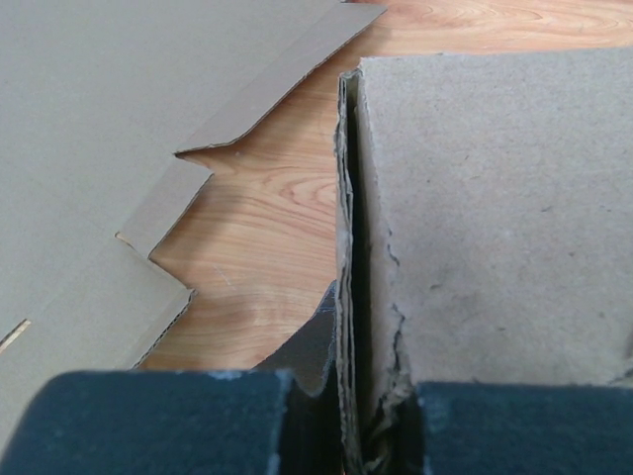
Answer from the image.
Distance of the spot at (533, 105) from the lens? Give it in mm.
88
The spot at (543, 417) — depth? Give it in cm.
3.0
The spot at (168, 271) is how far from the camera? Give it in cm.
25.0
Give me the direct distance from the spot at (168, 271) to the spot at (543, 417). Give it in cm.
24.1
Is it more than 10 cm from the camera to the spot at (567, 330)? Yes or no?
No
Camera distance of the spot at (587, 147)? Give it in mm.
81
